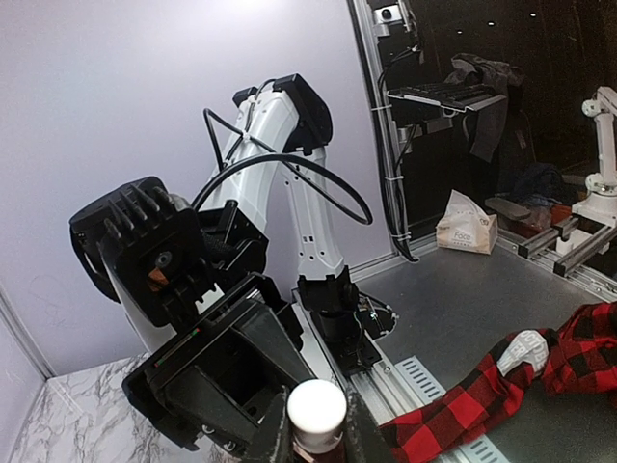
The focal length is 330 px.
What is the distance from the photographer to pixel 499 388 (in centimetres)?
33.5

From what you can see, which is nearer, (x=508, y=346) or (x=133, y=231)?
(x=133, y=231)

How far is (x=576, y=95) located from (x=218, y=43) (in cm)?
364.7

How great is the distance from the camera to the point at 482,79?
1159mm

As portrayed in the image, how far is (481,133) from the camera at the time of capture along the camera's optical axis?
1.223 meters

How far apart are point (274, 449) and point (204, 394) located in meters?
0.071

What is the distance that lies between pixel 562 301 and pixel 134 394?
25.92 inches

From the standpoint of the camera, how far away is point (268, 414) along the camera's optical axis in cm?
7.7

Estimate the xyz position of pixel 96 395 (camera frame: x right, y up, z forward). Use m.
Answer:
(-0.459, -0.333, 0.525)

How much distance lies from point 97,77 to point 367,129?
23.21 inches

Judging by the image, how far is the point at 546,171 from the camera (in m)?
1.261

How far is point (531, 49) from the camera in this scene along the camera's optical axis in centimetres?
220.8

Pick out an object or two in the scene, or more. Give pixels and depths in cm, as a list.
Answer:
- plaid sleeve (482,405): 32.5 cm

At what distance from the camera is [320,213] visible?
1.521ft

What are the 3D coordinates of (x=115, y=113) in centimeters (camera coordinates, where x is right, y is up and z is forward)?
(-39.5, 24.7, 53.1)

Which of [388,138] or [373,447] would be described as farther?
[388,138]

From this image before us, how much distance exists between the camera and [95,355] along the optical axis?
2.191 ft

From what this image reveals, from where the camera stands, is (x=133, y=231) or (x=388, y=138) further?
(x=388, y=138)
